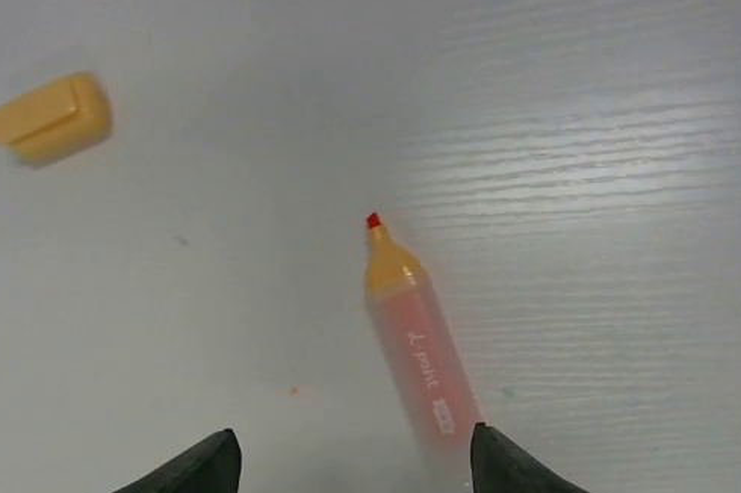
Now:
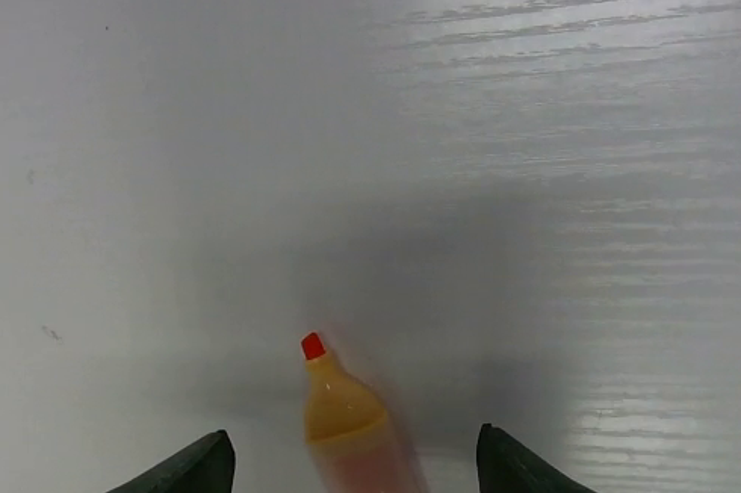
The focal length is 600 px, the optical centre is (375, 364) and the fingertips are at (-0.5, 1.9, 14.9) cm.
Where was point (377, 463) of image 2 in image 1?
[419, 305]
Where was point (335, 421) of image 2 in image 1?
[386, 273]
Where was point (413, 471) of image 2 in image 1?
[445, 318]
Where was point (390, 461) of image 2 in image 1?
[429, 306]
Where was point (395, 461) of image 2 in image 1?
[432, 307]
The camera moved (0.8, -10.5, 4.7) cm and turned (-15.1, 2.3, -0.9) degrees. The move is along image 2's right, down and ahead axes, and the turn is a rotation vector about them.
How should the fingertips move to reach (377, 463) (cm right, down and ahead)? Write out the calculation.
Match in image 1: (419, 305)
Lens distortion: small
Corrected for the turn = (419, 305) rotated by (15.1, -2.3, 0.9) degrees = (399, 138)
Parallax in y = 138 − 463 = -325 px
Pixels from centre = 138 − 364 = -226 px
Depth = (focal length × move down − pixels from centre × move ahead) ÷ parallax = (600 × (-10.5) − (-226) × 4.7) ÷ (-325) = (-6300 − (-1062.2)) ÷ (-325) = -5237.8 ÷ (-325) = 16.1 cm
Right of the camera = (x − centre x) × depth ÷ focal length = (377 − 375) × 16.1 ÷ 600 = 0.1 cm
Down from the camera = (y − centre y) × depth ÷ focal length = (463 − 364) × 16.1 ÷ 600 = 2.7 cm
Offset = (right, down, depth) − fingertips = (0.1, 2.7, 16.1) − (-0.5, 1.9, 14.9) = (0.6, 0.8, 1.2) cm
Would closing now pinch that exact spot? maybe
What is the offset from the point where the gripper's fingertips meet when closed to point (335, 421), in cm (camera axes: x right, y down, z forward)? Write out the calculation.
Match in image 1: (386, 273)
Lens distortion: small
Corrected for the turn = (386, 273) rotated by (15.1, -2.3, 0.9) degrees = (365, 100)
Parallax in y = 100 − 421 = -321 px
Pixels from centre = 100 − 364 = -264 px
Depth = (focal length × move down − pixels from centre × move ahead) ÷ parallax = (600 × (-10.5) − (-264) × 4.7) ÷ (-321) = (-6300 − (-1240.8)) ÷ (-321) = -5059.2 ÷ (-321) = 15.8 cm
Right of the camera = (x − centre x) × depth ÷ focal length = (335 − 375) × 15.8 ÷ 600 = -1.1 cm
Down from the camera = (y − centre y) × depth ÷ focal length = (421 − 364) × 15.8 ÷ 600 = 1.5 cm
Offset = (right, down, depth) − fingertips = (-1.1, 1.5, 15.8) − (-0.5, 1.9, 14.9) = (-0.6, -0.4, 0.9) cm
Would closing now pinch that exact spot? maybe
